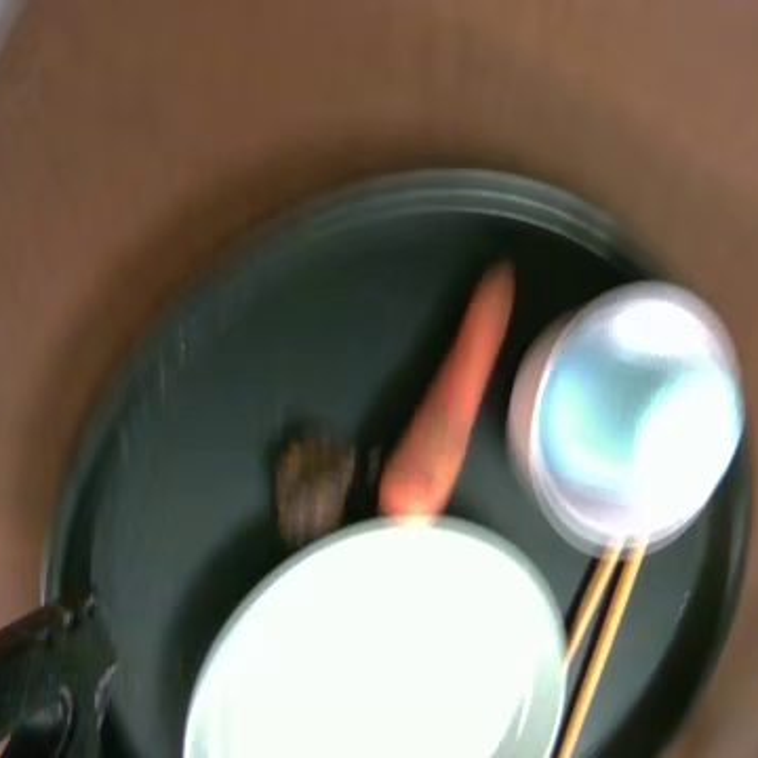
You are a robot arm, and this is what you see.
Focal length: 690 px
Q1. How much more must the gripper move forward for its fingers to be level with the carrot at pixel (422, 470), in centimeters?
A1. 18.7 cm

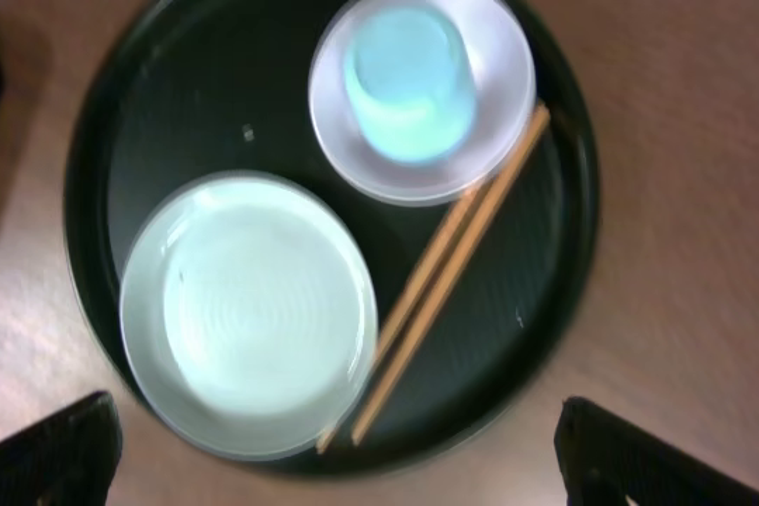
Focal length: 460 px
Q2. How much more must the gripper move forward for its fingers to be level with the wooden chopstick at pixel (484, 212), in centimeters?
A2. 19.8 cm

